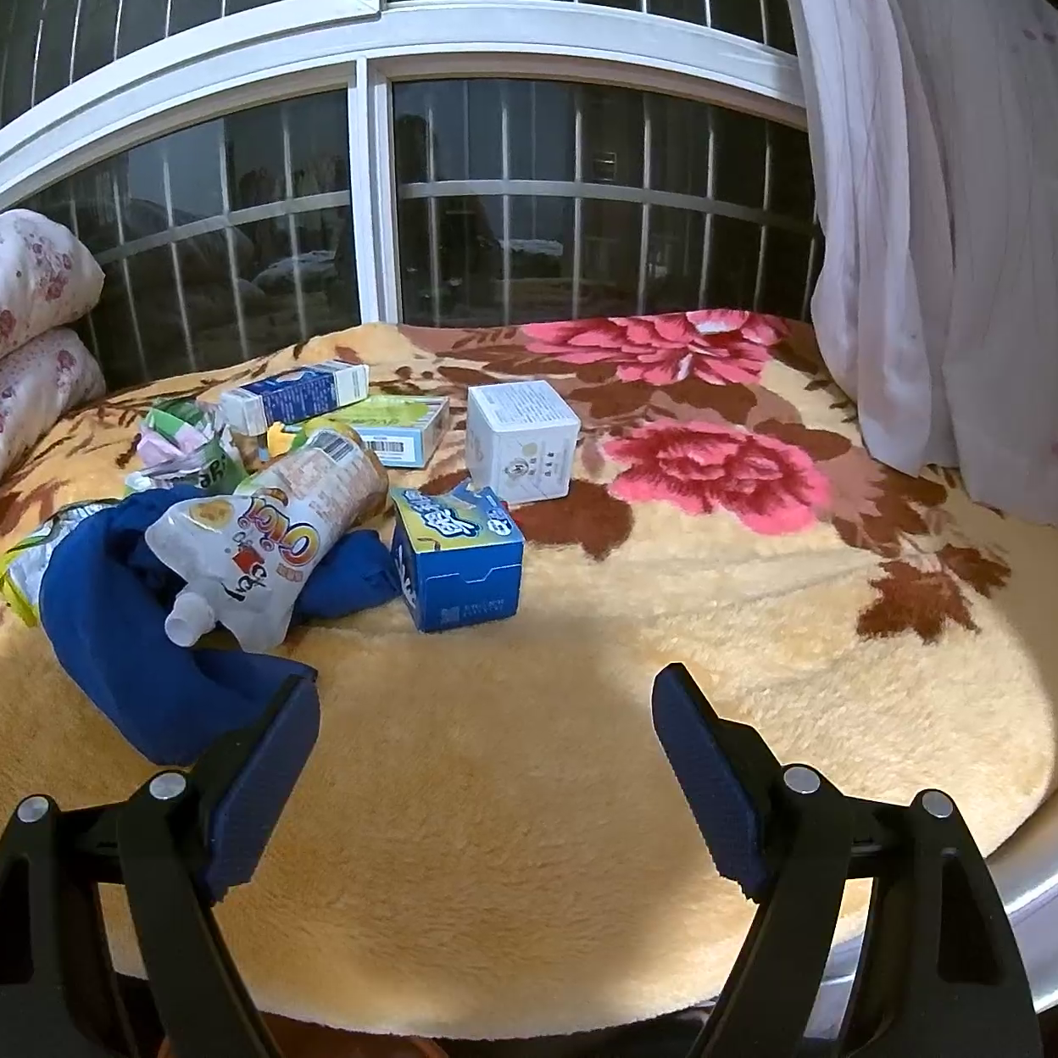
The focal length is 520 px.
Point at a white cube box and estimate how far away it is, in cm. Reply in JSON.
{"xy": [522, 440], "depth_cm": 32.3}
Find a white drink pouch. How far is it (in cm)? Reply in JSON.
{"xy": [270, 550], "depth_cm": 22.2}
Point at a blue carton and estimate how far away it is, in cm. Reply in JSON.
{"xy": [461, 563], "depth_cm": 24.0}
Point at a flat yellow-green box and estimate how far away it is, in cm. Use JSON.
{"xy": [389, 427], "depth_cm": 36.8}
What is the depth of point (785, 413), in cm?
48.6
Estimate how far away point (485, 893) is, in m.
0.14
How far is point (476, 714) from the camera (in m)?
0.20
